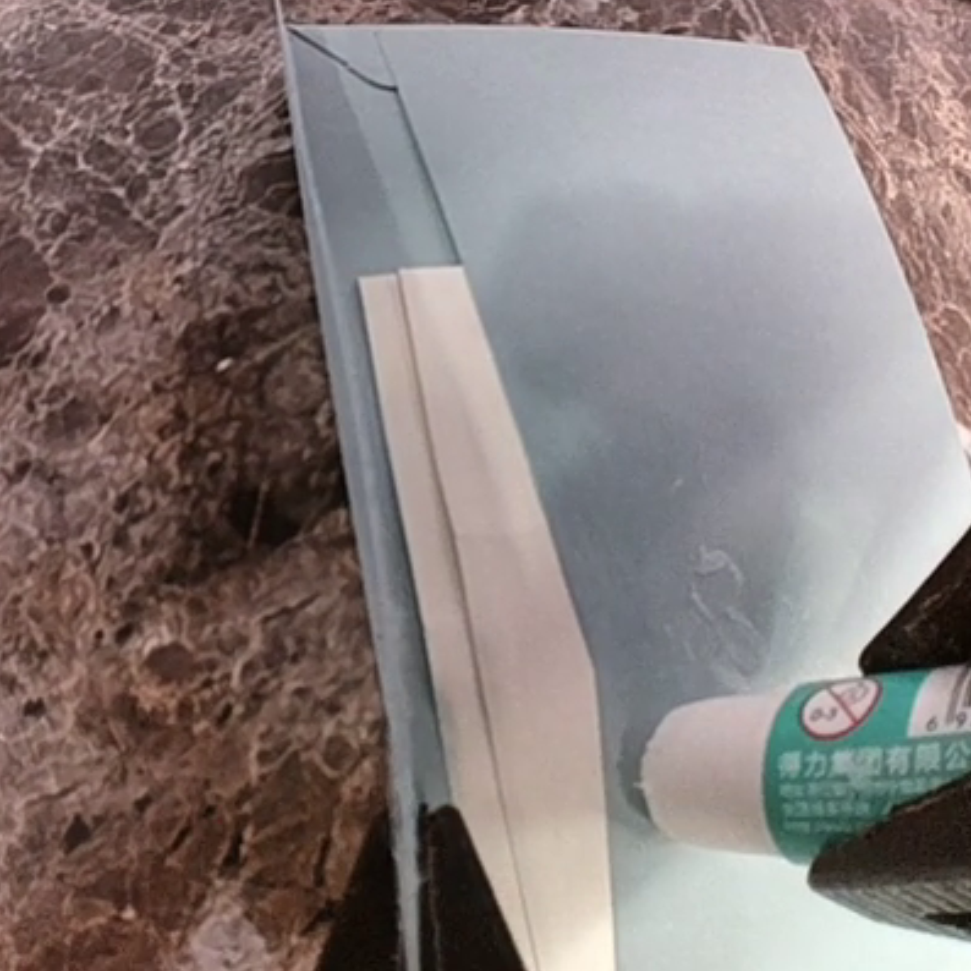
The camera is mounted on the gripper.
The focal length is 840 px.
Input: Advising a photographer using on-camera flash on two matching objects: which risks being overexposed, the envelope at (654, 211) or the white plastic glue stick at (791, 771)?
Output: The white plastic glue stick
Input: With the camera turning leftward, would whatever is at the centre of the current view leave the shot later or earlier than the white plastic glue stick at (791, 771)?
Output: Later
